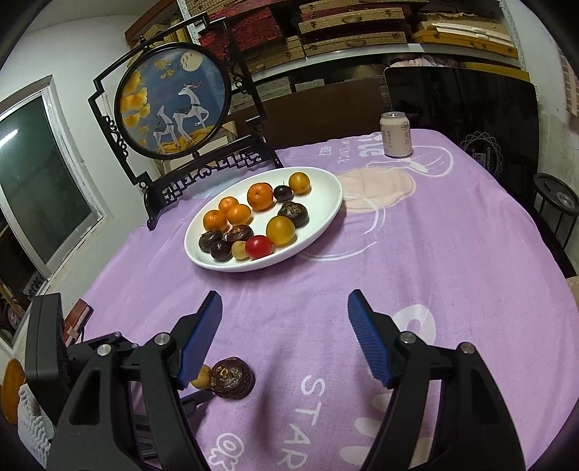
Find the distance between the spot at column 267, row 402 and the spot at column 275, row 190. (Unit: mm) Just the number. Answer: 308
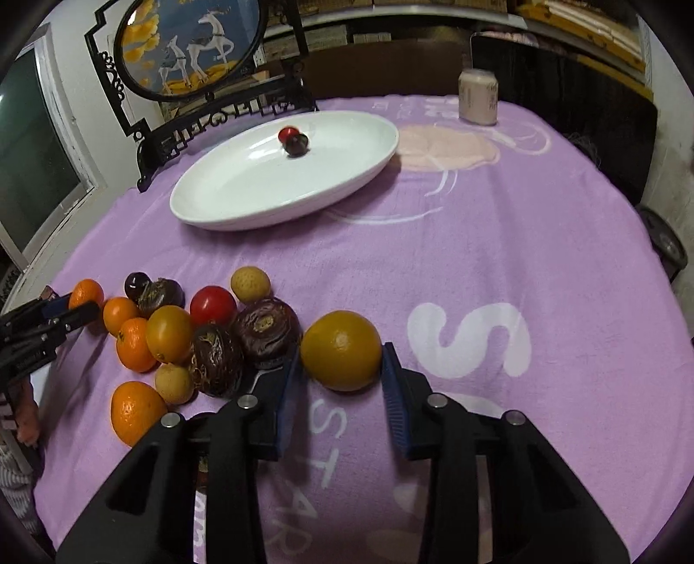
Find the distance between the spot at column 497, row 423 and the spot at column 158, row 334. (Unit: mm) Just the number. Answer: 171
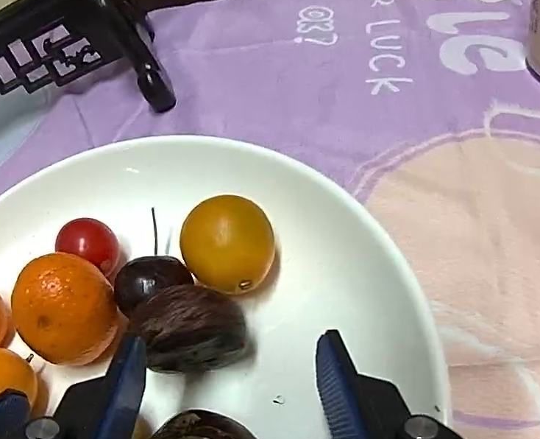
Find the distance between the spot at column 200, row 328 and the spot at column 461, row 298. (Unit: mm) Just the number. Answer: 99
